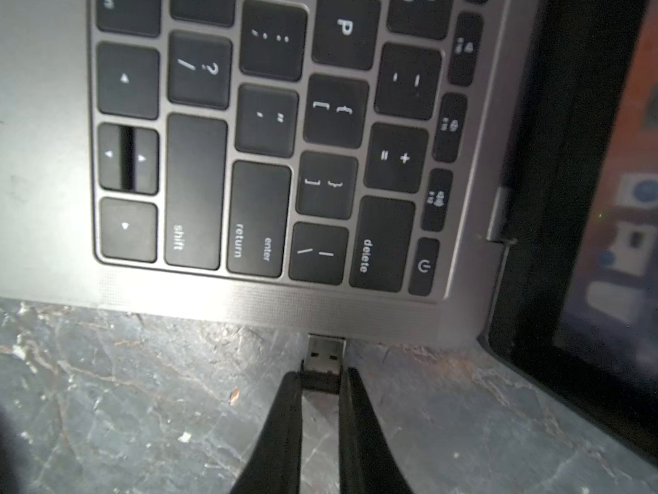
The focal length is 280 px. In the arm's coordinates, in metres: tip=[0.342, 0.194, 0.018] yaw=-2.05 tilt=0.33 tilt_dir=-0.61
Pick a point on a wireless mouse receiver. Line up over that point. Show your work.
Wireless mouse receiver: at (326, 355)
Going straight down, the gripper lands at: (321, 392)
Offset right in the image ≈ 0.002 m
Offset up in the image ≈ 0.011 m
Image right, in the arm's axes = (cos(yaw), sin(yaw)) = (cos(-2.05), sin(-2.05)) = (-0.461, -0.887)
Image up, in the arm's axes = (-sin(yaw), cos(yaw)) = (0.887, -0.461)
Move = offset right × image right + offset up × image up = 0.002 × (-0.461, -0.887) + 0.011 × (0.887, -0.461) = (0.009, -0.007) m
New position = tip + move = (0.342, 0.194) + (0.009, -0.007) = (0.351, 0.187) m
Length of the move = √(0.009² + (-0.007)²) = 0.011 m
Lined up before moving (within 0.02 m)? 0.011 < 0.02, so yes
